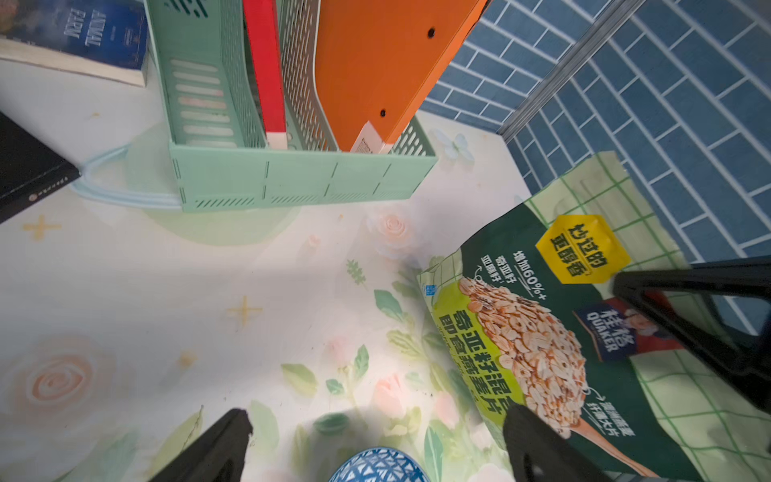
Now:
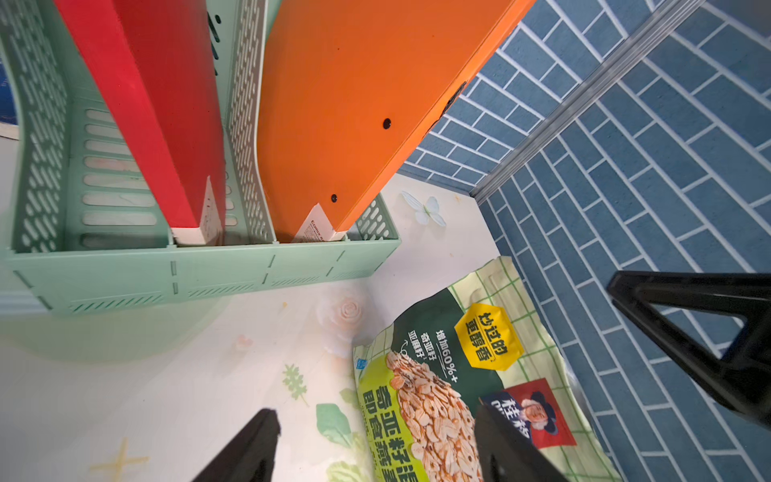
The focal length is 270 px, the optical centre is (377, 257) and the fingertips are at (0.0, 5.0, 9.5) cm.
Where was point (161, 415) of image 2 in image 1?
[265, 283]
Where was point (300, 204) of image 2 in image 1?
[352, 124]
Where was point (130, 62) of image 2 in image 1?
out of view
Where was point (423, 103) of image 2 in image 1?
[464, 7]
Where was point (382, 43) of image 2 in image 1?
out of view
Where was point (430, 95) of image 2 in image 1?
out of view
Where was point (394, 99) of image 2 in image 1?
[438, 8]
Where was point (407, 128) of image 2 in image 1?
[450, 34]
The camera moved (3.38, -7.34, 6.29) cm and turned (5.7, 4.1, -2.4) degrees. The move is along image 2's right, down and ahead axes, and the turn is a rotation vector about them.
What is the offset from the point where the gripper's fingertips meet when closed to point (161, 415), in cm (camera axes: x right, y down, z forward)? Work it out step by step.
Same point in image 1: (265, 283)
Lens distortion: small, but non-square pixels can throw off triangulation
Depth by eye ≈ 22.9 cm
Right of the camera ≈ -18.4 cm
Down from the camera ≈ 12.5 cm
Offset = (right, down, depth) - fingertips = (-18.4, 12.5, 22.9) - (0.0, 5.0, 9.5) = (-18.4, 7.5, 13.4) cm
Between the fingers? no
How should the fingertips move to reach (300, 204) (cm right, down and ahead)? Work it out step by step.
Same point in image 1: (352, 124)
Lens distortion: small, but non-square pixels can throw off triangulation
Depth by eye ≈ 31.7 cm
Right of the camera ≈ -9.0 cm
Down from the camera ≈ -5.8 cm
Offset = (right, down, depth) - fingertips = (-9.0, -5.8, 31.7) - (0.0, 5.0, 9.5) = (-9.0, -10.8, 22.2) cm
Between the fingers? no
